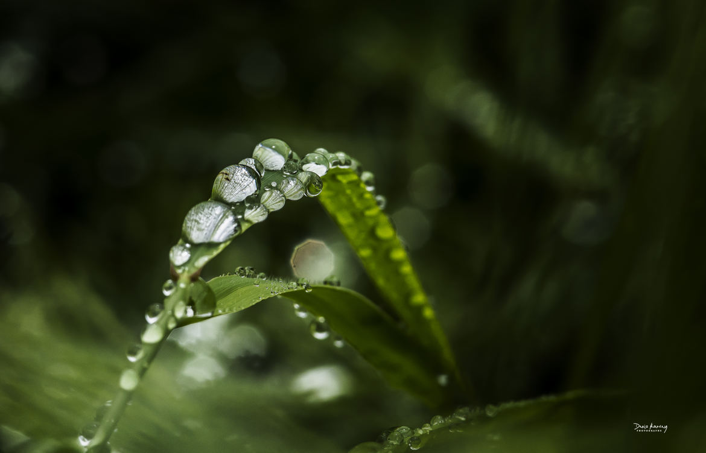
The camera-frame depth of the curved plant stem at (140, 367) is 2 in.
